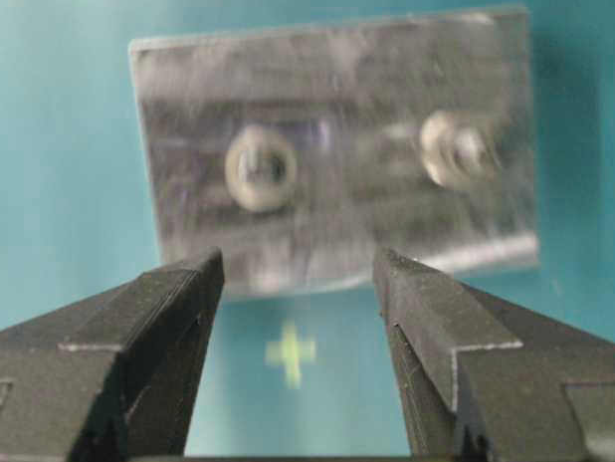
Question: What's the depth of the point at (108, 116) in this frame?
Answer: about 272 mm

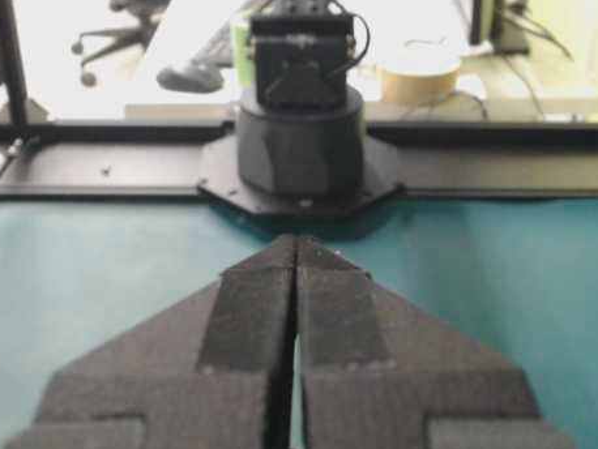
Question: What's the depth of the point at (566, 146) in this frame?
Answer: about 824 mm

